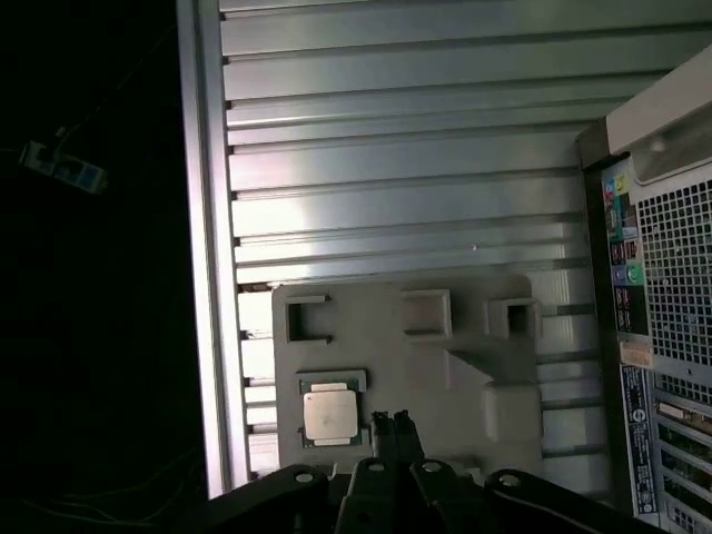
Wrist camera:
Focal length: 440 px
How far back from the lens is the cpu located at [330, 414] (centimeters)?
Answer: It's about 34.9 cm away.
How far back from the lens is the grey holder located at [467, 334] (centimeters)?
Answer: It's about 36.7 cm away.
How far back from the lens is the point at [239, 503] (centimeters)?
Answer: It's about 9.6 cm away.
